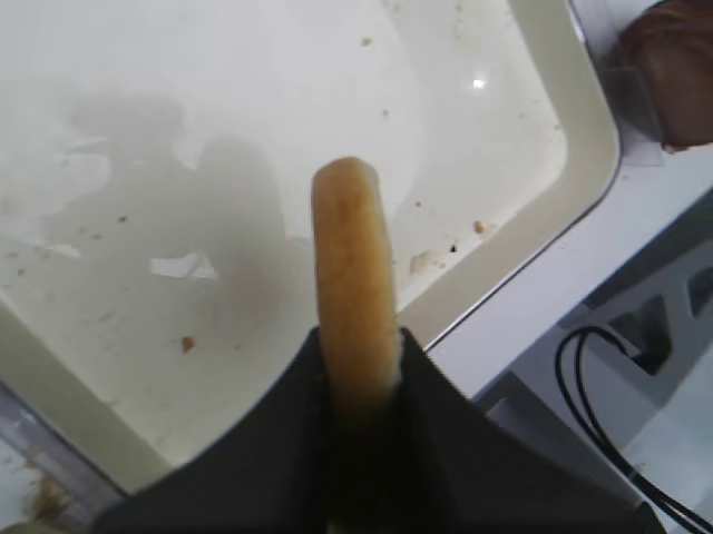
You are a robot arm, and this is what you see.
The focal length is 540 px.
Is the glossy floor at 168,167 further back in the scene than the surface at 149,494? Answer: yep
how far is it the glossy floor at 168,167 to the surface at 357,106
In metres, please. Answer: 0.079
i need the depth for the surface at 343,231
In metres, please. Answer: 0.096
What's the camera's distance to the surface at 95,106 (metres)? Answer: 0.194
